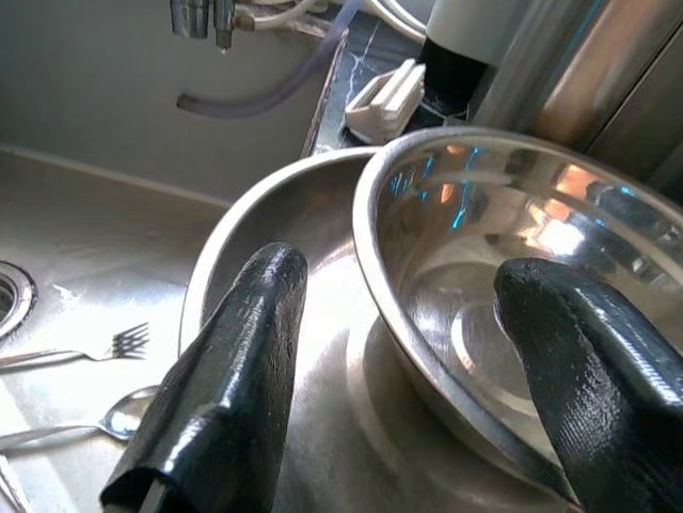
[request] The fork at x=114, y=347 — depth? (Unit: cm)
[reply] 38.0
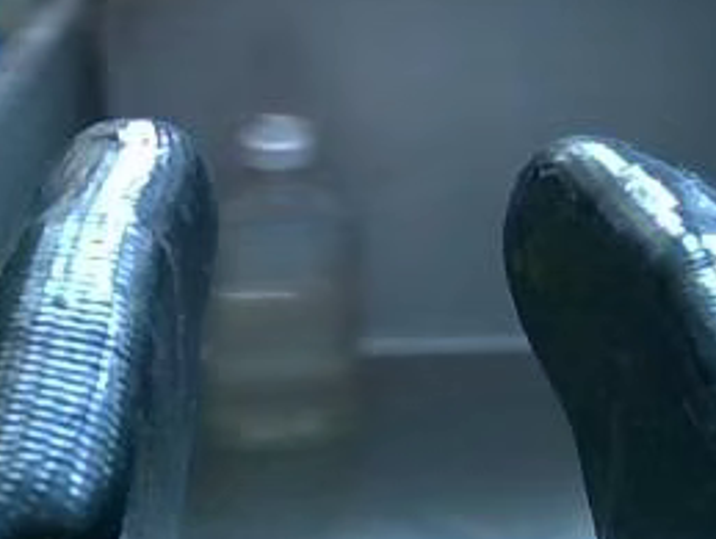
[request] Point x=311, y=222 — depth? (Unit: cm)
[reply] 52.7
